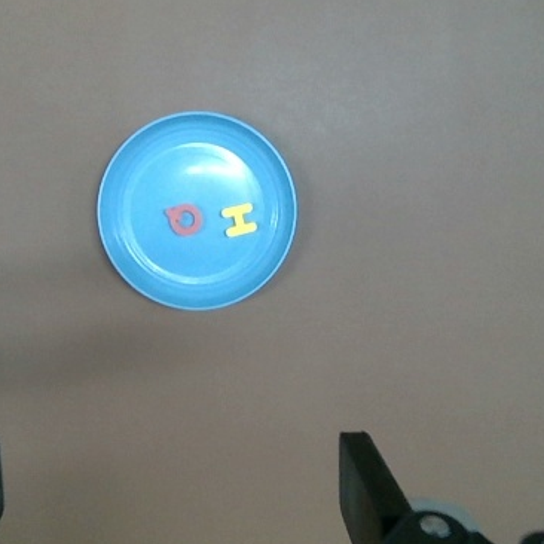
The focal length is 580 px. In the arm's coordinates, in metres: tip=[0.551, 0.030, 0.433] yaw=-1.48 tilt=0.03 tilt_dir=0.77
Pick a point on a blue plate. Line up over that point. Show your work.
Blue plate: at (198, 192)
Going straight down, the gripper lands at: (202, 250)
Error right in the image ≈ -0.004 m
Error up in the image ≈ 0.060 m
Image right, in the arm's axes = (cos(yaw), sin(yaw)) = (cos(-1.48), sin(-1.48)) = (0.091, -0.996)
Image up, in the arm's axes = (-sin(yaw), cos(yaw)) = (0.996, 0.091)
Move = error right × image right + error up × image up = -0.004 × (0.091, -0.996) + 0.060 × (0.996, 0.091) = (0.059, 0.009) m
Target = tip + move = (0.551, 0.030) + (0.059, 0.009) = (0.610, 0.039) m
Distance to move = √(0.059² + 0.009²) = 0.060 m
Lined up to begin with (within 0.02 m)? 0.060 ≥ 0.02, so no
